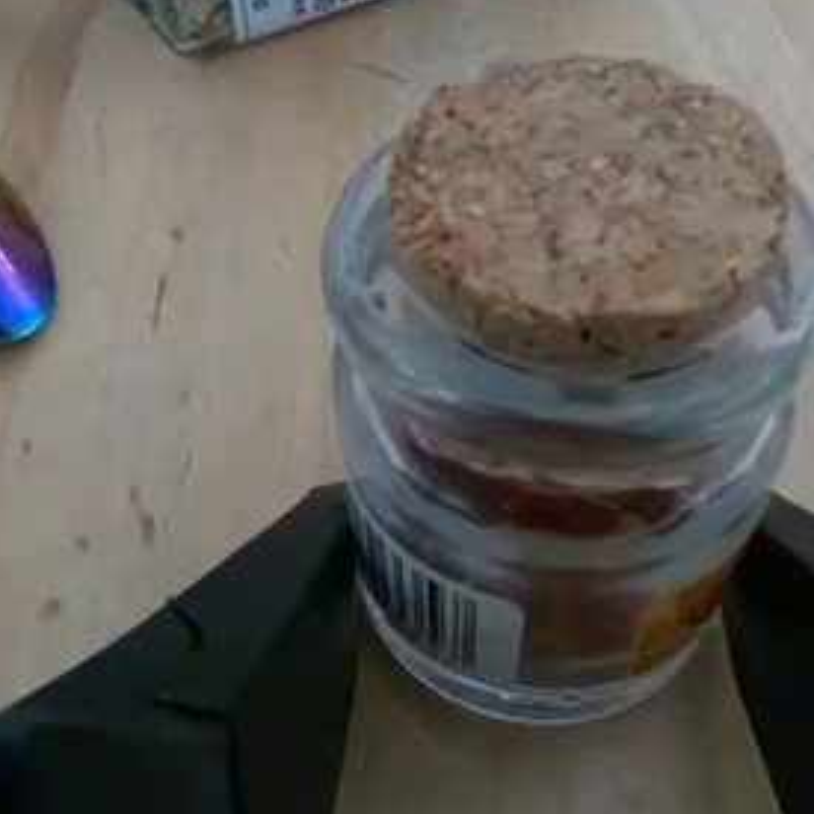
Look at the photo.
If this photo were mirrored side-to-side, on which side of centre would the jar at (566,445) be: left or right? Left.
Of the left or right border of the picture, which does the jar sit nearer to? Right.
